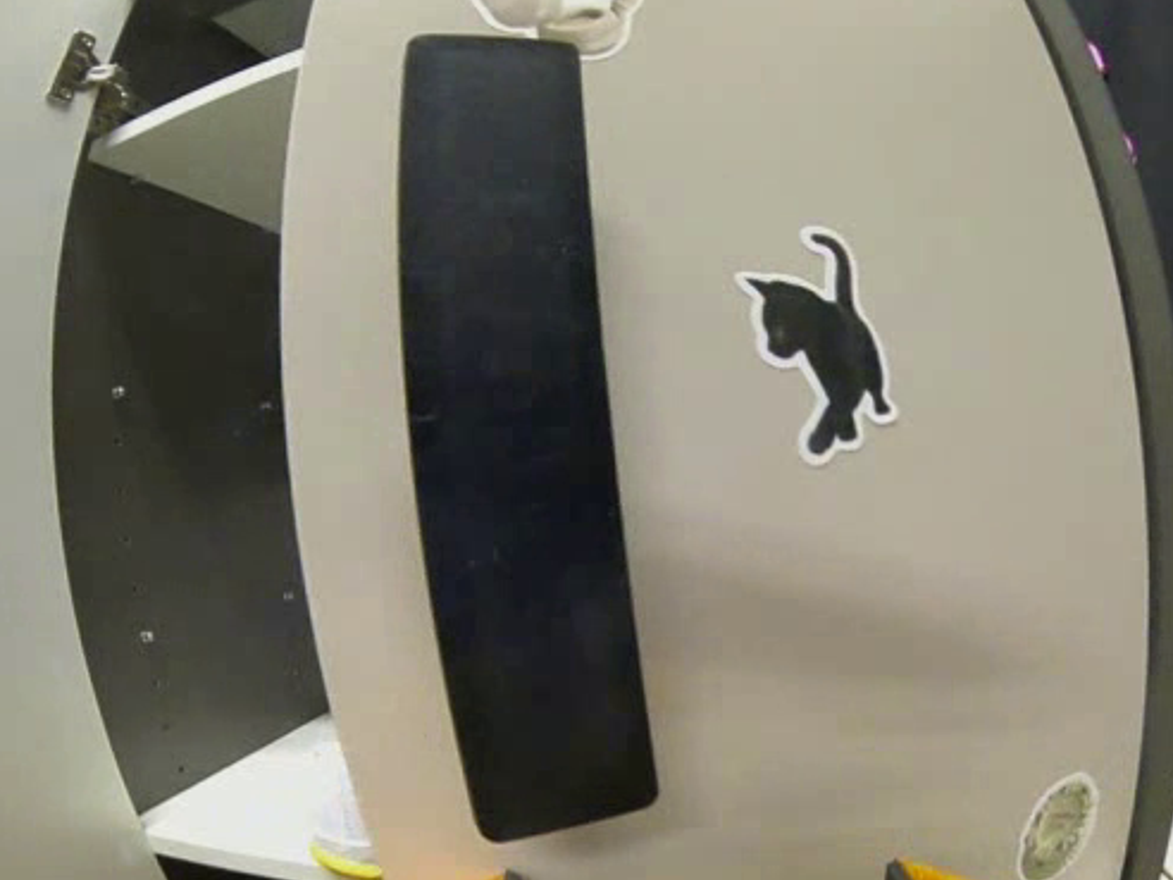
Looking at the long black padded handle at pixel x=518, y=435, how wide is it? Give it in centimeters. 3.5 centimeters.
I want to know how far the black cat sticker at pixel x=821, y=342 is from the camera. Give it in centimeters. 15.8 centimeters.
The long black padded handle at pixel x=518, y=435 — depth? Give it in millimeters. 126 millimeters.
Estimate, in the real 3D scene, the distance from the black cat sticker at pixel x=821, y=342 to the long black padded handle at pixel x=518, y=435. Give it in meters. 0.071 meters.
